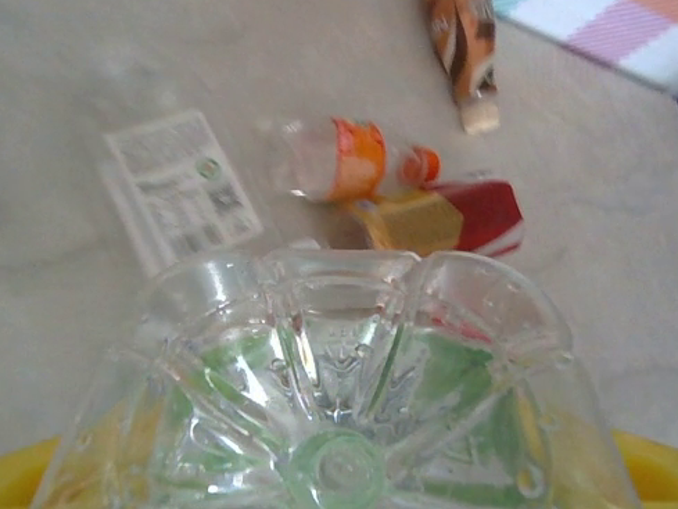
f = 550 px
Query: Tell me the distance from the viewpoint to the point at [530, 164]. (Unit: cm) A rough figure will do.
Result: 53 centimeters.
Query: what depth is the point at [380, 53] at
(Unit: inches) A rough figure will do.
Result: 19 inches.
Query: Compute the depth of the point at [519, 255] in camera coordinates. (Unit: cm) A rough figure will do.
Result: 49 centimeters.
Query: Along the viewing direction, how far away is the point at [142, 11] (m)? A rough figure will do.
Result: 0.38 meters.
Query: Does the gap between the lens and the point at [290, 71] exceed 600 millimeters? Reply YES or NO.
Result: NO.
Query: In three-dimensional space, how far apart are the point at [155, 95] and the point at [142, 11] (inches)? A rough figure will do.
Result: 3 inches.
